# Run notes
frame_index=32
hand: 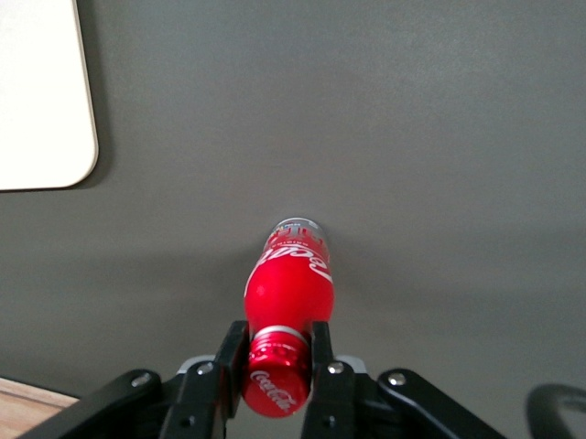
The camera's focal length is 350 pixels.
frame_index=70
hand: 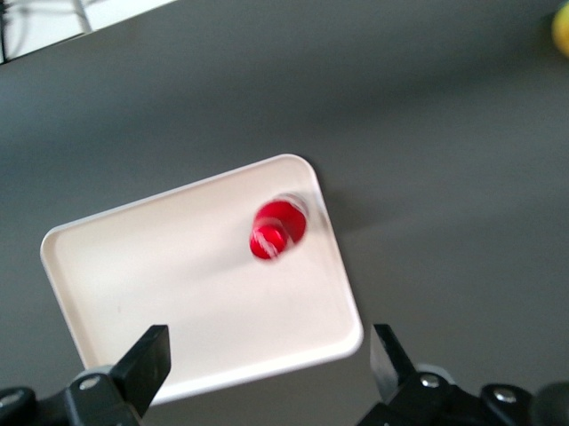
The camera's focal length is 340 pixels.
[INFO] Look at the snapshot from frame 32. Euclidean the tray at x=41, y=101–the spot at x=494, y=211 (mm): 380
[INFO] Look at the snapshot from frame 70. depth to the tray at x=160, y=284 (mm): 442
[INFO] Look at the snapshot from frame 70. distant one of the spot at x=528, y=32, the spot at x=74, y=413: spot at x=528, y=32
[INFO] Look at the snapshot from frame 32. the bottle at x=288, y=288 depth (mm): 162
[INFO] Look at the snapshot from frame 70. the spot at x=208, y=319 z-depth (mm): 444
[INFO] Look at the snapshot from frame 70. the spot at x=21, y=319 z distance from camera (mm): 461
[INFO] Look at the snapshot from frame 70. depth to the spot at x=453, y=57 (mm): 391
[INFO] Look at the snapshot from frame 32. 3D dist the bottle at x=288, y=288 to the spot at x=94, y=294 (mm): 234
